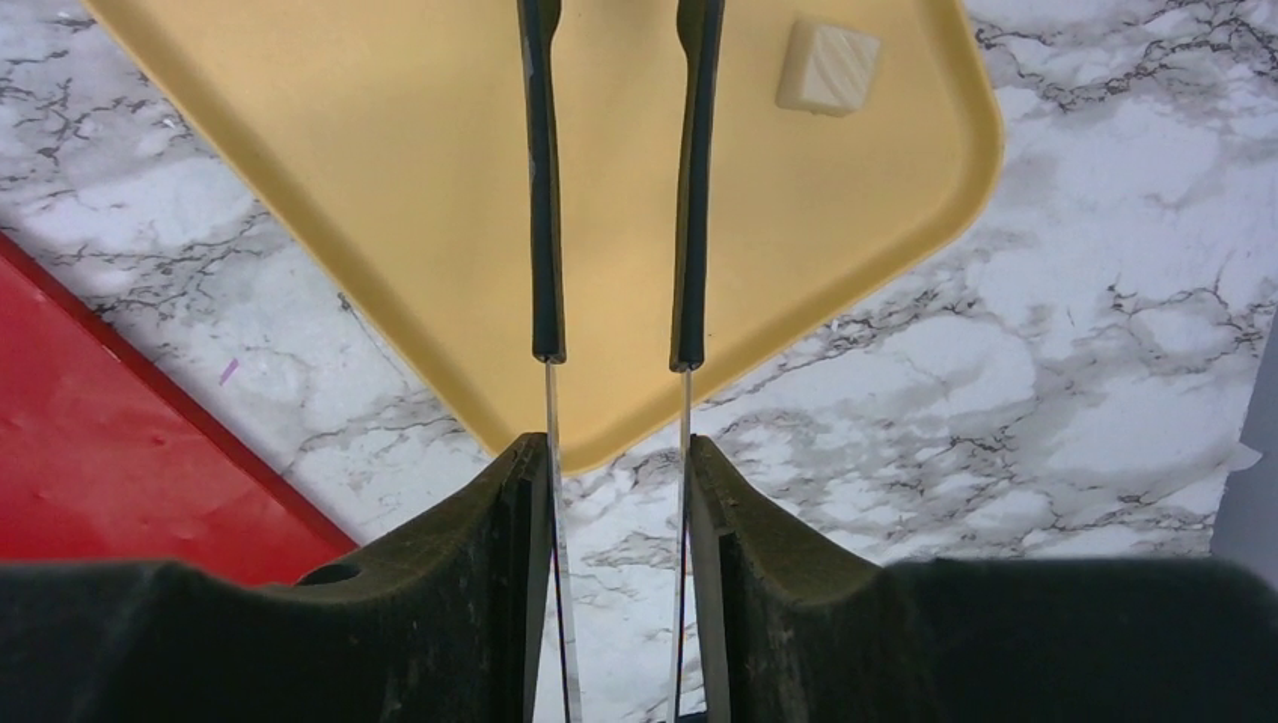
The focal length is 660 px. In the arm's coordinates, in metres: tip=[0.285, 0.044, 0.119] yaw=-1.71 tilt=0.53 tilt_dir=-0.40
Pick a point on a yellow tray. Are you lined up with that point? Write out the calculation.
Yellow tray: pixel (353, 98)
Where the gripper would land: (589, 319)
Offset right in the picture ≈ -0.071 m
Offset up in the picture ≈ 0.078 m
Picture right, in the arm's axes = (cos(yaw), sin(yaw)) = (cos(-1.71), sin(-1.71)) = (-0.139, -0.990)
Picture up, in the arm's axes = (-sin(yaw), cos(yaw)) = (0.990, -0.139)
Move = offset right × picture right + offset up × picture up = -0.071 × (-0.139, -0.990) + 0.078 × (0.990, -0.139) = (0.087, 0.059) m
Goal = tip + move = (0.285, 0.044) + (0.087, 0.059) = (0.372, 0.103) m
Distance to move = √(0.087² + 0.059²) = 0.105 m
Lined up (within 0.02 m)? 0.105 ≥ 0.02, so no
